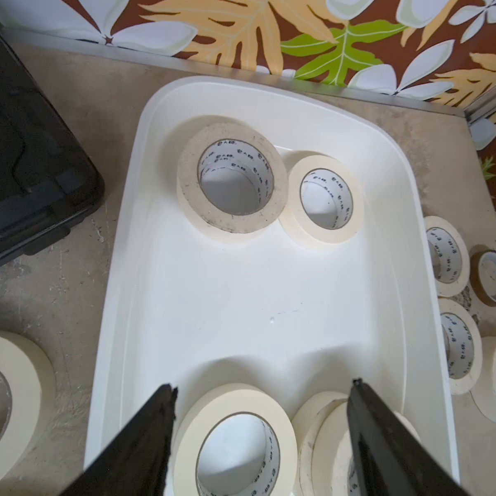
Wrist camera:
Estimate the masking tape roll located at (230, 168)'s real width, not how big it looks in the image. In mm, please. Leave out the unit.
119
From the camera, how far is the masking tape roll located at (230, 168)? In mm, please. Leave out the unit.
361
